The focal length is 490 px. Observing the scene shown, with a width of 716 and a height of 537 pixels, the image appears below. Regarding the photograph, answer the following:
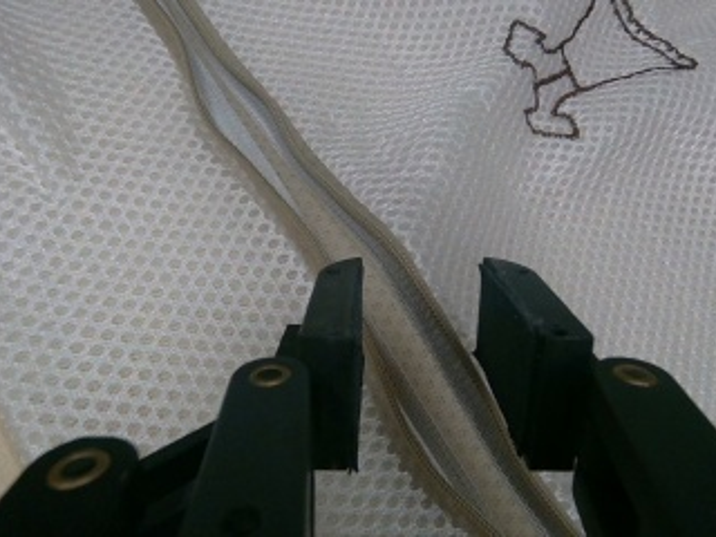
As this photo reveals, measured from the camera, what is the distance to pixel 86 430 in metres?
0.11

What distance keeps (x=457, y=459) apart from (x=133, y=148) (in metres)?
0.12

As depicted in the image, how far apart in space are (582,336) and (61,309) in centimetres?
11.6

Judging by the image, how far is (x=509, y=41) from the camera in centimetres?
16.1

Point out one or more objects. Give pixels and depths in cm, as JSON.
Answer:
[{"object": "tan zipper", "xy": [276, 144], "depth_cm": 14.1}]

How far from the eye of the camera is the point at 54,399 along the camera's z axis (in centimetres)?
11.1

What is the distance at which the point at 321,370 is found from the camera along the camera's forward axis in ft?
0.24

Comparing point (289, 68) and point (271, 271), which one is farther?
point (289, 68)

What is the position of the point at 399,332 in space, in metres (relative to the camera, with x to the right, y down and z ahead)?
(0.011, 0.016, 0.124)

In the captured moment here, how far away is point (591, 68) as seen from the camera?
16.8 centimetres

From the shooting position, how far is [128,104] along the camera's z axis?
141 mm

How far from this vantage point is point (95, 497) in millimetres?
55

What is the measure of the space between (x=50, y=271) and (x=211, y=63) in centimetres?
7.5

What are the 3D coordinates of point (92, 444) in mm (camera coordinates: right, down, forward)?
(-34, 22, 63)

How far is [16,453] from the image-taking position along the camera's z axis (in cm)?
11.0

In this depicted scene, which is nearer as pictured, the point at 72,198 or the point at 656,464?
the point at 656,464

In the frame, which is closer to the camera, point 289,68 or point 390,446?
point 390,446

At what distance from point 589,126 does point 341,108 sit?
84 mm
